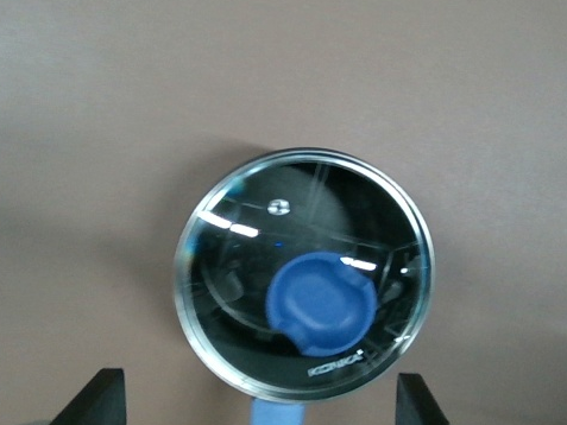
<question>Determine whether the lid at [228, 257] or the surface at [316, 270] is closer to the camera.</question>
<answer>surface at [316, 270]</answer>
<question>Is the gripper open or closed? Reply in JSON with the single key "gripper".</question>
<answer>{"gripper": "open"}</answer>
<question>How long would a straight line from the lid at [228, 257] to the surface at [6, 234] be? Report lengths in mm. Number only.</question>
<answer>188</answer>
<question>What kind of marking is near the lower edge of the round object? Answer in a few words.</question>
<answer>Pale printed lettering</answer>
<question>Say whether the surface at [4, 68] is located less than 600 mm from the camera that shot this. True or false?</question>
<answer>true</answer>
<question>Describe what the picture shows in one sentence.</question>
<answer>A round pot or pan with a glass lid, a blue knob and a blue handle sits on a plain greyish-brown surface, with two dark gripper fingers at the bottom edge.</answer>
